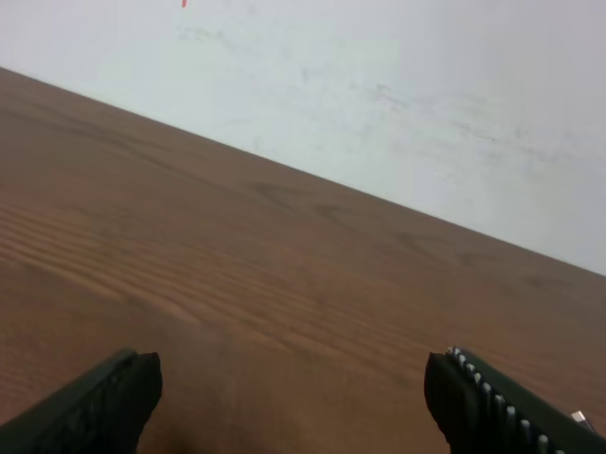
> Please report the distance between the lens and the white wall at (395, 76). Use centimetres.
54.7
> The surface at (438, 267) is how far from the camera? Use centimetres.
52.3
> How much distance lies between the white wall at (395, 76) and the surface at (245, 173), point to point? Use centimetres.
23.9
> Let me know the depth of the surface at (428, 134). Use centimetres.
58.1
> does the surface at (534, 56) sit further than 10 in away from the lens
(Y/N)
Y
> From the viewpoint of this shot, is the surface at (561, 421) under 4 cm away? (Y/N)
N
